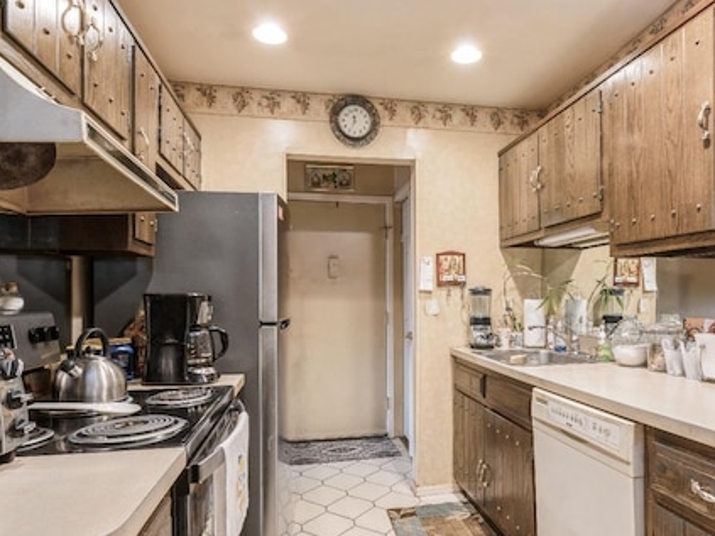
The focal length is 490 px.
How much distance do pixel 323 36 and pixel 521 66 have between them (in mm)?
1091

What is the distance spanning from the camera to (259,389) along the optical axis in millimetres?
2247

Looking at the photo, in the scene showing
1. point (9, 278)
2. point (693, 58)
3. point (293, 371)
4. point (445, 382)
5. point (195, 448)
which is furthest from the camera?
point (293, 371)

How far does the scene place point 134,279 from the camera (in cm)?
238

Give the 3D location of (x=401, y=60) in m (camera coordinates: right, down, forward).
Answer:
(0.25, -1.10, 2.71)

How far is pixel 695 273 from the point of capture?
6.47ft

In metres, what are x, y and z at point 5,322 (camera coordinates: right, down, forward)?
(-1.10, 0.18, 1.69)

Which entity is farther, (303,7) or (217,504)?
(303,7)

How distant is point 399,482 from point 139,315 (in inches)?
77.1

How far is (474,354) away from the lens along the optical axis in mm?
2773

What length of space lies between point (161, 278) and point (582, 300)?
2.29m

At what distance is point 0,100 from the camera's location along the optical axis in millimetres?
1153

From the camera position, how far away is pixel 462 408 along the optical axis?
9.62ft

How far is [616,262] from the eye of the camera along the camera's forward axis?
2594mm

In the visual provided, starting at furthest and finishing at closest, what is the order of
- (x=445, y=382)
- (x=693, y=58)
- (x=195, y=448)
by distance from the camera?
(x=445, y=382) → (x=693, y=58) → (x=195, y=448)

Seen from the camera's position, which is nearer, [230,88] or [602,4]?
[602,4]

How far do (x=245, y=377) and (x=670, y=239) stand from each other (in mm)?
1844

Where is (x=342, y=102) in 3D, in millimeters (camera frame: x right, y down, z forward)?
(-72, -1013, 3158)

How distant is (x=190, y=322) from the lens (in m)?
2.11

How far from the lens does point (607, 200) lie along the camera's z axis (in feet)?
6.90

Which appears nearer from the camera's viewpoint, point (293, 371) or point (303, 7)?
point (303, 7)

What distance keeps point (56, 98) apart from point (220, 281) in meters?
0.98

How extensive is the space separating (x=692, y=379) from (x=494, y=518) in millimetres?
1244
